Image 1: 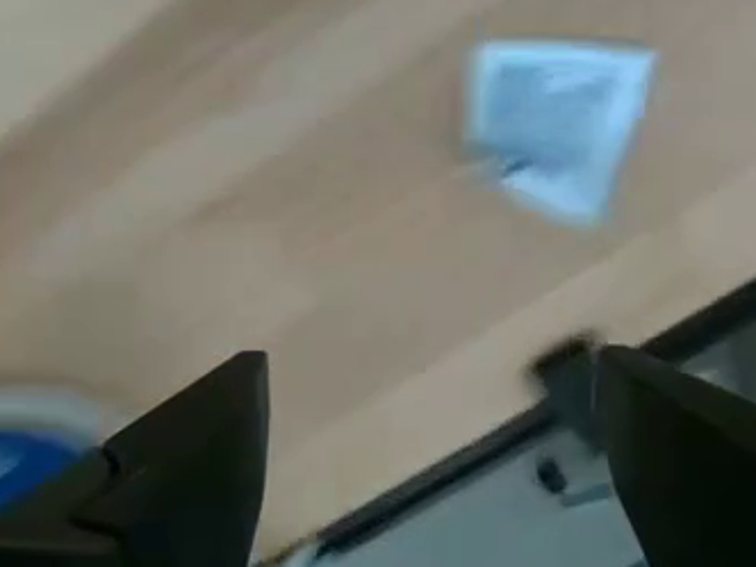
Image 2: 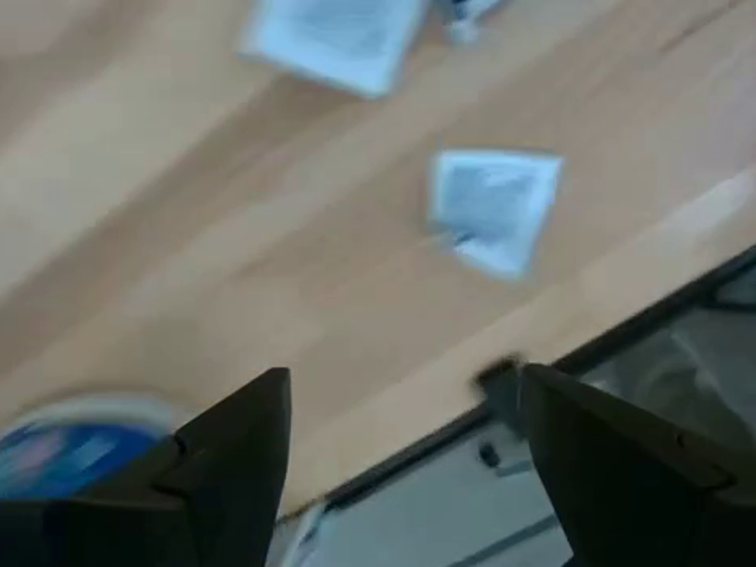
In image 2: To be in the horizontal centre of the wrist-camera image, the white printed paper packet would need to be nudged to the left.
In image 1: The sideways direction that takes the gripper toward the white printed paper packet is right.
